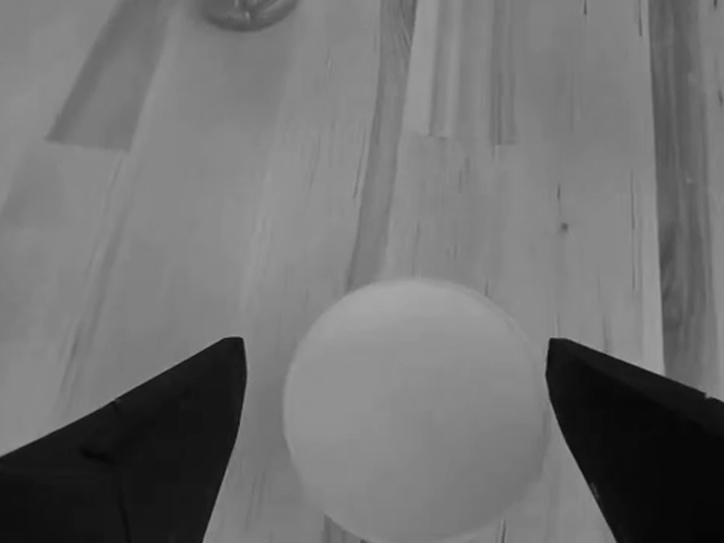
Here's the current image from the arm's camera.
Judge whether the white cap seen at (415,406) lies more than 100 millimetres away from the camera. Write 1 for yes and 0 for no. 0
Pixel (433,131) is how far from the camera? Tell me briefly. Around 172 millimetres.
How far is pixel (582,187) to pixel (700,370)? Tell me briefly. Roughly 67 millimetres in a straight line.
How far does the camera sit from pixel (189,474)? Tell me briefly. 78 millimetres from the camera.
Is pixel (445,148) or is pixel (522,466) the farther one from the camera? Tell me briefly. Pixel (445,148) is the more distant one.
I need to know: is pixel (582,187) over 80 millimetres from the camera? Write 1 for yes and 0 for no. 1
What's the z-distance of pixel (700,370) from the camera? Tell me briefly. It's about 147 millimetres away.
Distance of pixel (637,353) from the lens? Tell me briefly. Its depth is about 148 millimetres.
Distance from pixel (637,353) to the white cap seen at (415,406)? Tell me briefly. Roughly 101 millimetres.
